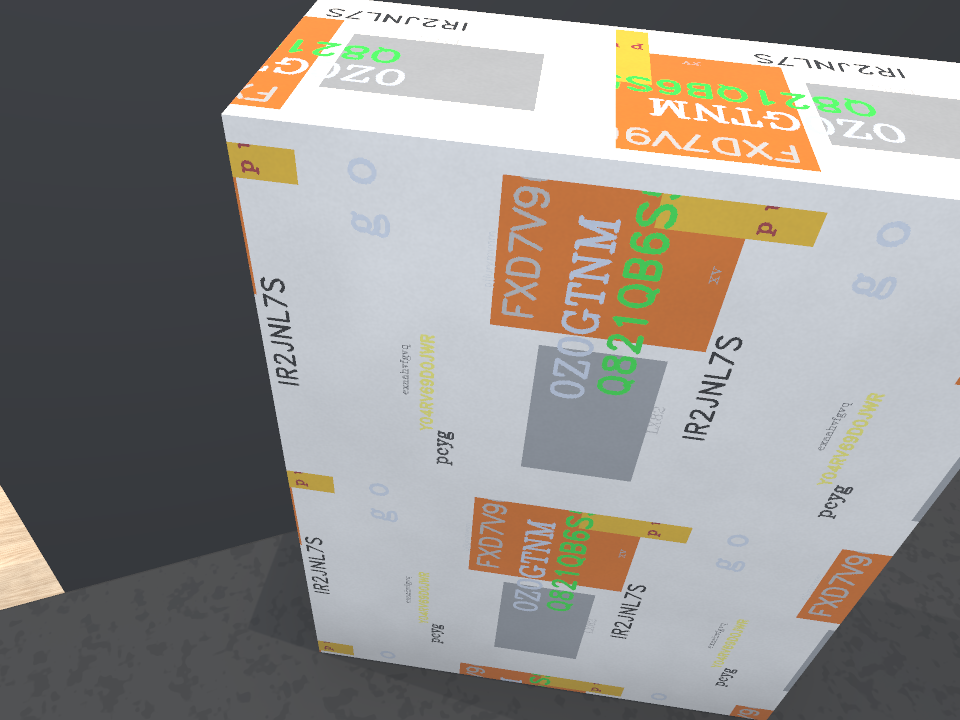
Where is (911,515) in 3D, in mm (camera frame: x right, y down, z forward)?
(100, 36, 177)

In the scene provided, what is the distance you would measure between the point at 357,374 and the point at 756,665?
0.156 m

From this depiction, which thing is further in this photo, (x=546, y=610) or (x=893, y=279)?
(x=546, y=610)

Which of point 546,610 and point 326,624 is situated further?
point 326,624

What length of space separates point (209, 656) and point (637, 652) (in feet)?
0.471

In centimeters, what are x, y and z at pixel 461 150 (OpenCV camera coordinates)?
(-0.3, -3.5, 13.0)

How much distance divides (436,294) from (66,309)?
52.4cm

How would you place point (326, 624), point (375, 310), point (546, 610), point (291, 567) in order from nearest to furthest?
1. point (375, 310)
2. point (546, 610)
3. point (326, 624)
4. point (291, 567)

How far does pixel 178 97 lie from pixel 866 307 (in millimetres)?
482

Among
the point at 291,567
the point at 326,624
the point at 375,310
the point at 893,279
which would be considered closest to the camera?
the point at 893,279

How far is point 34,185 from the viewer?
51.0 cm

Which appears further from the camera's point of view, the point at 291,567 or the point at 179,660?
the point at 291,567

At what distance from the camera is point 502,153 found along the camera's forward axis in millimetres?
129

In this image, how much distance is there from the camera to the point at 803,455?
6.64 inches

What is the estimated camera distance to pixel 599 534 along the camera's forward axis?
0.650 feet

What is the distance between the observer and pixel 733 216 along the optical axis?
0.131 m

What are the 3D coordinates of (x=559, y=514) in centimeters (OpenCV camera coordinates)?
(2.0, 3.9, 19.4)

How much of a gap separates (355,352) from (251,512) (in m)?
0.701

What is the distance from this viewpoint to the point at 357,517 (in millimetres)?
207

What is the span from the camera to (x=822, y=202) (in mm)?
127

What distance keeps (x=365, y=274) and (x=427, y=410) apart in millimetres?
39

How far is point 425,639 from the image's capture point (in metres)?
0.249

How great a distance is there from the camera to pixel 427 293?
152 mm
